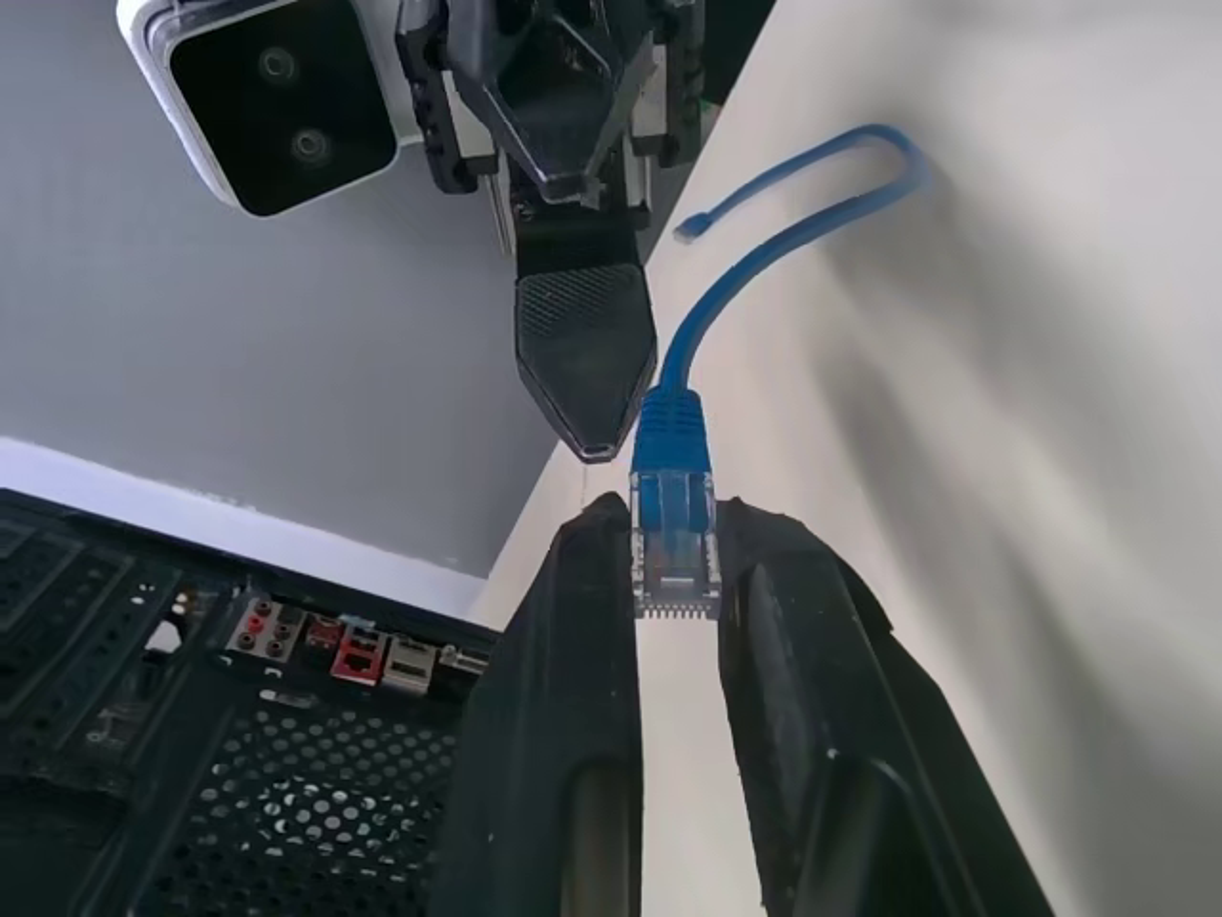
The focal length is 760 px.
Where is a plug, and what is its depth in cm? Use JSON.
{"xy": [676, 568], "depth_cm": 9.0}
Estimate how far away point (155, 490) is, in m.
0.88
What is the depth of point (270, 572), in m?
0.33
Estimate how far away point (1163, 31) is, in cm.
16.8
